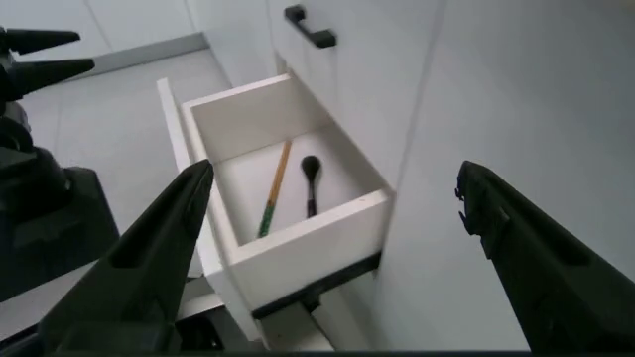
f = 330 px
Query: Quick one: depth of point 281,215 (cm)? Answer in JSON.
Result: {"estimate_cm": 52.6}
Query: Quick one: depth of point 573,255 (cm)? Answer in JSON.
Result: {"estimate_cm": 7.6}
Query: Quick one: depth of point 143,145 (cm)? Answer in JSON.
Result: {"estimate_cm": 114.2}
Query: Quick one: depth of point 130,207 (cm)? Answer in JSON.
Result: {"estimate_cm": 97.5}
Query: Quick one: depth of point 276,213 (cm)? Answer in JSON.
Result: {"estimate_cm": 53.2}
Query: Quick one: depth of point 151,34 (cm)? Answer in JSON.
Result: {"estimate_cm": 145.9}
